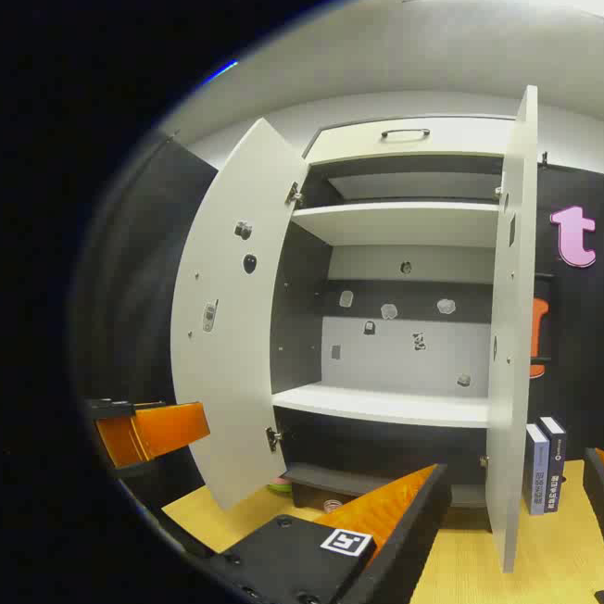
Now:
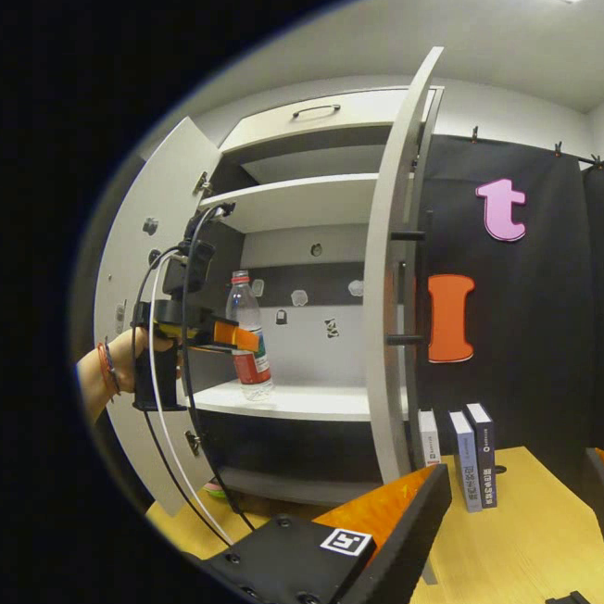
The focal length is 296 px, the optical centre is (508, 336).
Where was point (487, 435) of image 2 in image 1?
[560, 445]
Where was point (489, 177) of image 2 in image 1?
[561, 204]
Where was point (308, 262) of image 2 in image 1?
[397, 278]
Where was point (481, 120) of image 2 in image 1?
[549, 145]
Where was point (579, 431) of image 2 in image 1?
out of view
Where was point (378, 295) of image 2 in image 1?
[529, 327]
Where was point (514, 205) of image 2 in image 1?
[585, 232]
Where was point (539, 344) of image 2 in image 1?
out of view
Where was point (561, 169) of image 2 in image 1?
out of view
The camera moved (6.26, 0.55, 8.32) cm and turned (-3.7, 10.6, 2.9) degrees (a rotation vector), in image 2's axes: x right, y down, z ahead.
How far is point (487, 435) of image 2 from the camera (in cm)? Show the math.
In image 1: (560, 445)
Lens distortion: too large to triangulate
Estimated depth: about 62.5 cm
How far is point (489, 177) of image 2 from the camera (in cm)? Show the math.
In image 1: (561, 204)
Lens distortion: too large to triangulate
Estimated depth: about 100.5 cm
